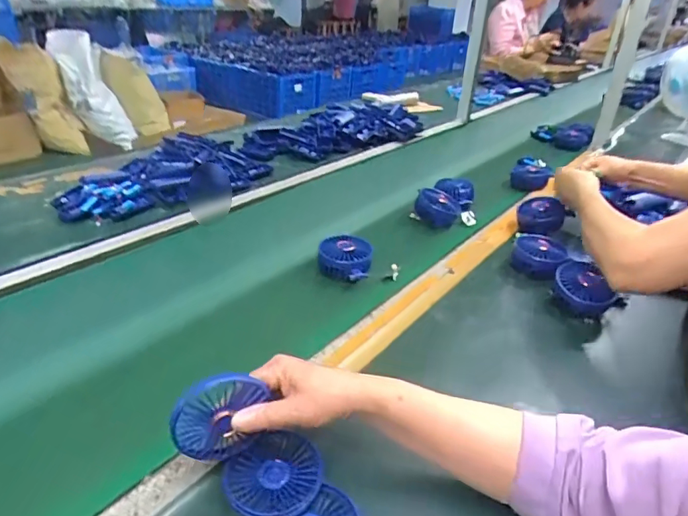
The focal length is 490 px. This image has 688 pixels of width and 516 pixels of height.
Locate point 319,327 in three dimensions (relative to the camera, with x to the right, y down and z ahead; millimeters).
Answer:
(-37, 108, 753)

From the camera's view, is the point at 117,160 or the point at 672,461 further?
the point at 117,160

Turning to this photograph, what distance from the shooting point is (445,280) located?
2.511ft

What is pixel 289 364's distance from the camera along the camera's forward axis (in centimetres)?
43.9

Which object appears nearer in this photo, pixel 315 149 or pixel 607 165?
pixel 607 165

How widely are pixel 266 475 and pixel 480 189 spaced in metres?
0.77

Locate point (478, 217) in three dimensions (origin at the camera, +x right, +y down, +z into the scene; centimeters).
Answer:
(26.9, -8.2, 97.8)

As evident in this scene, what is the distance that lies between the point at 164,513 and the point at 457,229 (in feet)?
2.38

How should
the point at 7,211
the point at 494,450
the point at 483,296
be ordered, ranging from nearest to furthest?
the point at 494,450
the point at 483,296
the point at 7,211

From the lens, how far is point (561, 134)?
1.48 meters

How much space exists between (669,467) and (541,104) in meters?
2.00

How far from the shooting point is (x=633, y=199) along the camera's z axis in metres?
0.99

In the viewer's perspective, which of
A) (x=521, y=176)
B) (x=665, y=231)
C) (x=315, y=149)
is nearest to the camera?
(x=665, y=231)

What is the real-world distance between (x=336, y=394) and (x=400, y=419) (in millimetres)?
62

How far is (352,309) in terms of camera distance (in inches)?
29.68

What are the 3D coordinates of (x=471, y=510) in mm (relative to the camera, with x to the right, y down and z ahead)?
(118, 234, 452)

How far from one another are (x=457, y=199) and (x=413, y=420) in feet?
2.07

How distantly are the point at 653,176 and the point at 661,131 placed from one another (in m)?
0.92

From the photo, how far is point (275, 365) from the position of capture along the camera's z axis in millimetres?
437

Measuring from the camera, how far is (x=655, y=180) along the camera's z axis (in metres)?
0.97

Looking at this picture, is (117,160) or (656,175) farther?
(117,160)

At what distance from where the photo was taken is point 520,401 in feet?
2.27

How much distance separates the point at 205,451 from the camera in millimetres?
429
